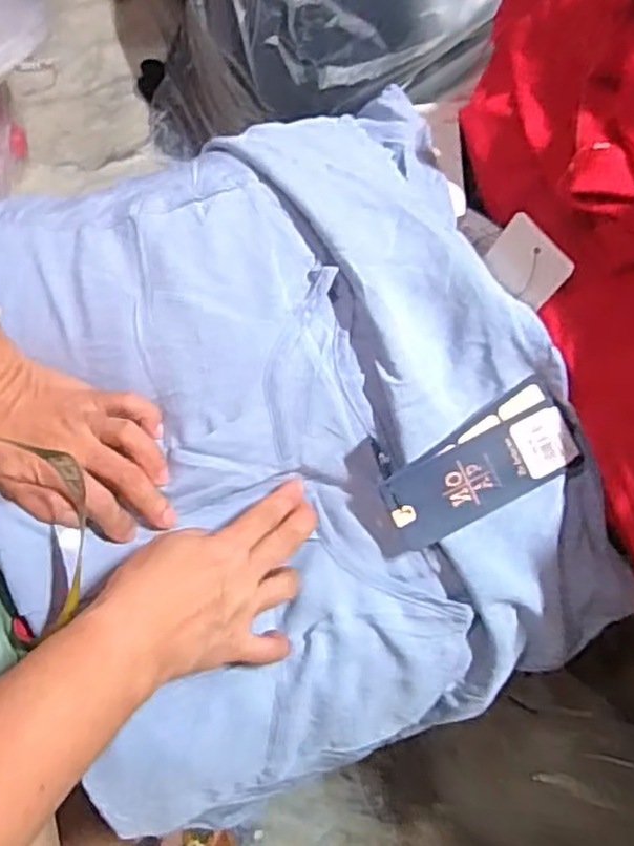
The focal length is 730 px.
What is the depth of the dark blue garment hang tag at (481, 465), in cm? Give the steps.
Edges: (389, 516), (566, 415)
Actual span: about 12.2 cm
Span in pixels = sqrt((566 - 389)^2 + (516 - 415)^2) = 204 px
Depth = focal length * actual span / span in pixels = 730 * 12.2 / 204 = 43.7 cm
